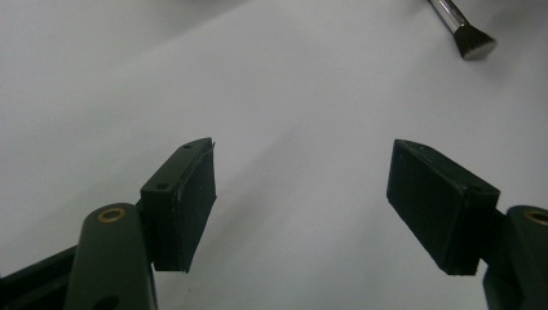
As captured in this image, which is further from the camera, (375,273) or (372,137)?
(372,137)

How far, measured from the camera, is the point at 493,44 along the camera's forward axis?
241mm

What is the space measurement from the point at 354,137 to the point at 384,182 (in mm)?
34

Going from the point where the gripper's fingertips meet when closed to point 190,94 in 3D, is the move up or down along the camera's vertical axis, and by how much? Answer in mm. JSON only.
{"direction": "up", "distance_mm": 39}

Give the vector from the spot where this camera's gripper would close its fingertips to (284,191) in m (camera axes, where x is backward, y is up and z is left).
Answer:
(-0.046, -0.019, 0.004)

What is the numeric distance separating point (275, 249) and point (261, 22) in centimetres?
16.4

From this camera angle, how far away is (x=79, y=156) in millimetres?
142

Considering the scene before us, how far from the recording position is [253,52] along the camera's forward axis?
0.196 m

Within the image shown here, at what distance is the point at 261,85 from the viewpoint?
0.186 metres

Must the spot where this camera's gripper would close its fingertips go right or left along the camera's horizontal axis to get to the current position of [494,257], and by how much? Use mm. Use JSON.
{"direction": "right", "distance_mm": 45}

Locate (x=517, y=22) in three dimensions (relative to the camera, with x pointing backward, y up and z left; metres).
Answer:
(-0.290, 0.138, -0.253)

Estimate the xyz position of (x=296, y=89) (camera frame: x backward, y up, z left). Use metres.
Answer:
(-0.190, 0.044, -0.015)

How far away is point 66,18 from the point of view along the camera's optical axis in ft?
0.576

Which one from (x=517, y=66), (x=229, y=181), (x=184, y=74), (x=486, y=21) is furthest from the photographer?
(x=486, y=21)

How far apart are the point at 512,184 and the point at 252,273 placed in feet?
0.637

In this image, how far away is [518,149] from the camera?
8.45 inches

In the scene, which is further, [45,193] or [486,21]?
[486,21]

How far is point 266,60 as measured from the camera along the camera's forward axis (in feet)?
0.643

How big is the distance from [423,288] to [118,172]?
6.81 inches

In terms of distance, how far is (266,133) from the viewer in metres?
0.171

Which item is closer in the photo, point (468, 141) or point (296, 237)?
point (296, 237)

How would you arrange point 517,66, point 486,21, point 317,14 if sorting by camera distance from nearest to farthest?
point 317,14
point 517,66
point 486,21

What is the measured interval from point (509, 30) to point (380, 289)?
0.992 ft

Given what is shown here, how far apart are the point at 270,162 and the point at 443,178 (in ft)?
0.328

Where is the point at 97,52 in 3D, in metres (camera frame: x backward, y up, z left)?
(-0.170, 0.063, 0.108)

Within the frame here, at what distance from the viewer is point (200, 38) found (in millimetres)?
192

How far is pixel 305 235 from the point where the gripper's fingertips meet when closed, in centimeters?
5.6
